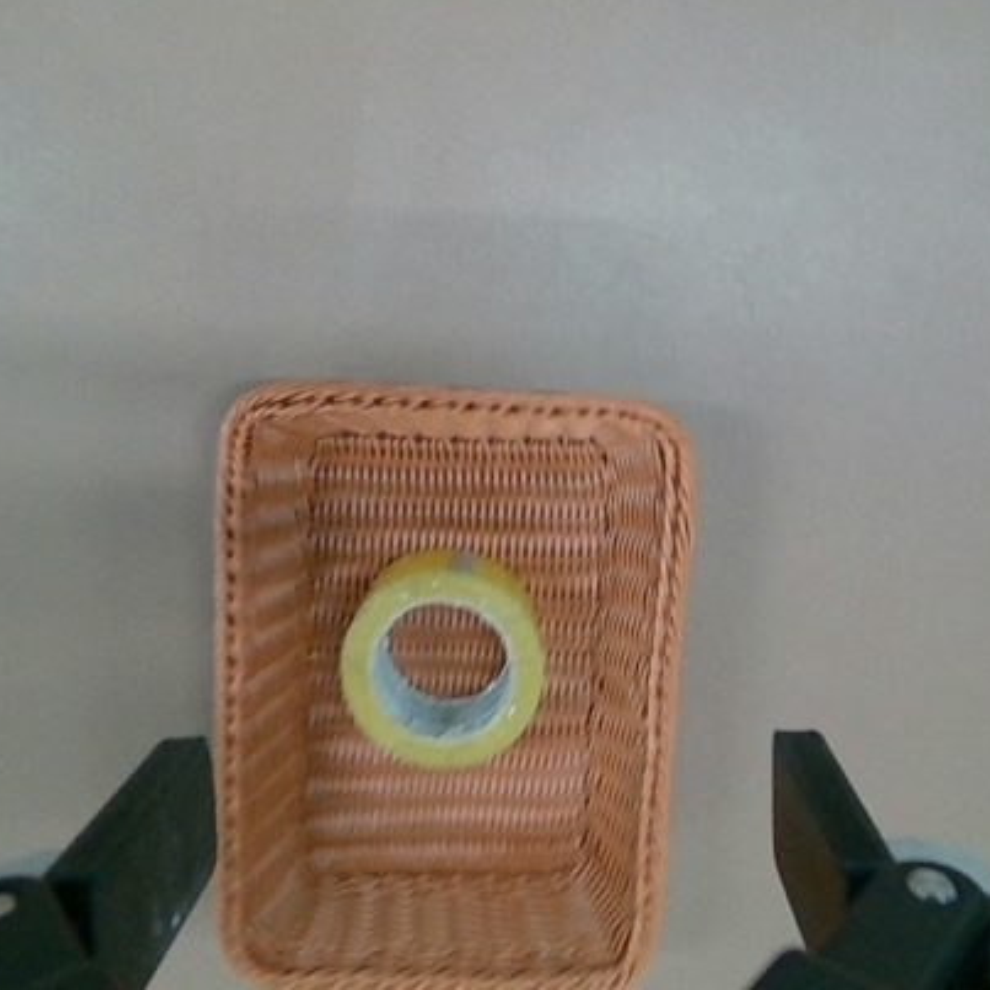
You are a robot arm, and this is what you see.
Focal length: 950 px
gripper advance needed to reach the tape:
0.35 meters.
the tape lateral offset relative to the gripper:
Left by 0.06 meters.
